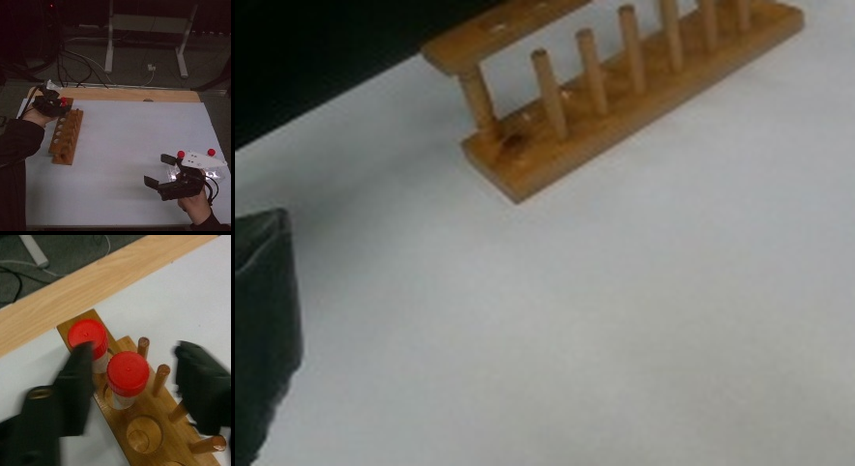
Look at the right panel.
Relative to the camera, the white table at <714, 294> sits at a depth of 0.313 metres.
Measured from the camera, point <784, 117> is 0.394 metres away.
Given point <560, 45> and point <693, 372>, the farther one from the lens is point <560, 45>.
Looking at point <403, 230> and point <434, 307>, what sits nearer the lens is point <434, 307>.
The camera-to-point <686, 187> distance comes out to 0.372 metres.
